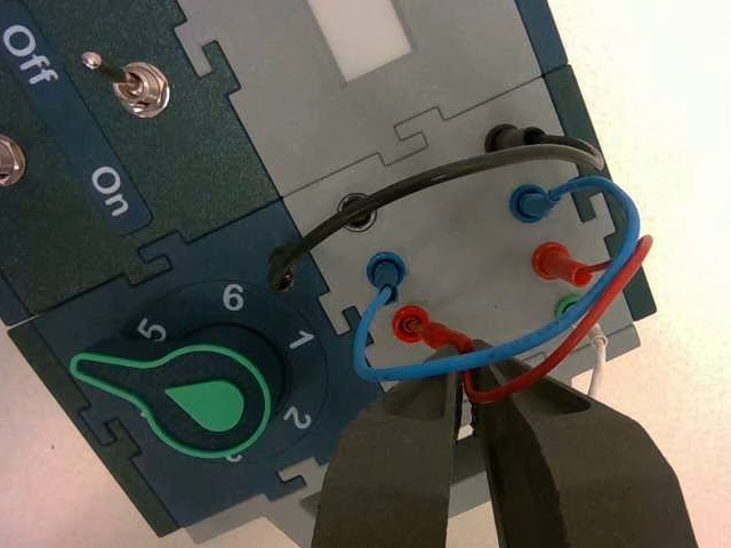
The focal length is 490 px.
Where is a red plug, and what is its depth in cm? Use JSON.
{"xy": [555, 265], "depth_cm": 17.6}
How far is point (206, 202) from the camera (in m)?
0.167
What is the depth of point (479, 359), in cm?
11.6
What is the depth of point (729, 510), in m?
0.319
